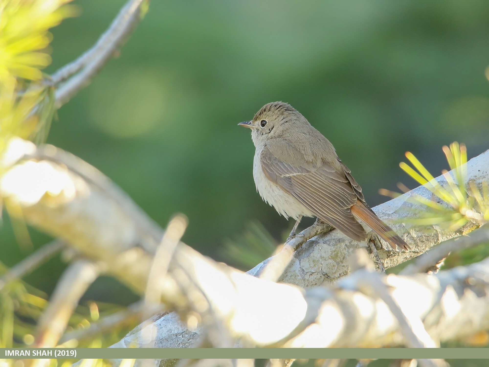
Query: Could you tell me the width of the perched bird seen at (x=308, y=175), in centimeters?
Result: 5.1 cm
